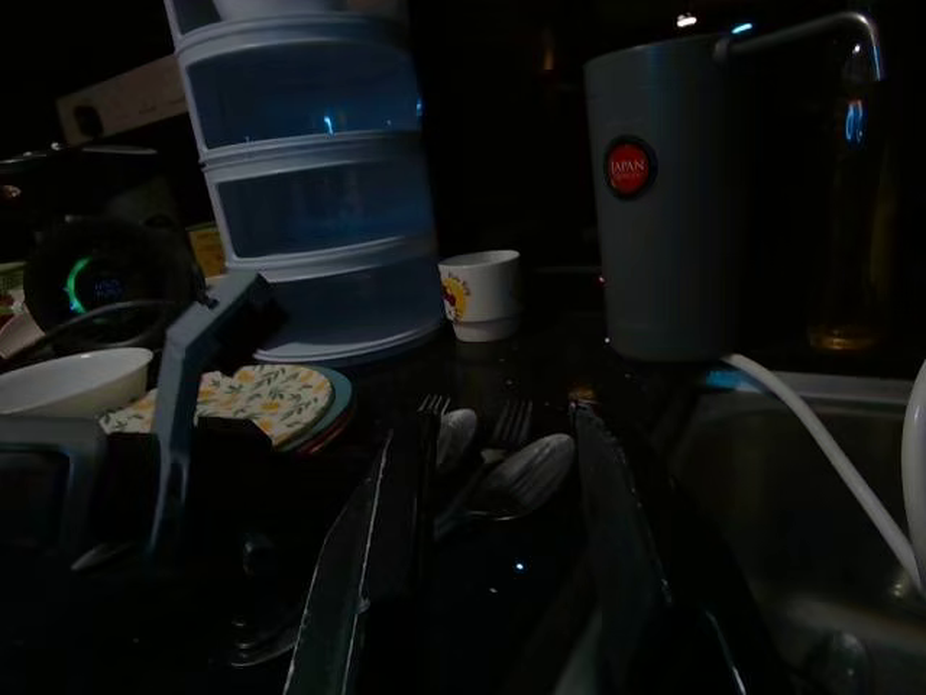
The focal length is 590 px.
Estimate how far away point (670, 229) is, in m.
0.450
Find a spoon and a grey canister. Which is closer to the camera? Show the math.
Spoon: pixel (523, 484), depth ~ 32.1 cm
Grey canister: pixel (663, 109), depth ~ 42.3 cm
Compare the depths: 32.1 < 42.3
Closer to the camera: spoon
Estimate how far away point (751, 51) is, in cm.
39.3
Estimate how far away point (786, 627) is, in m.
0.442
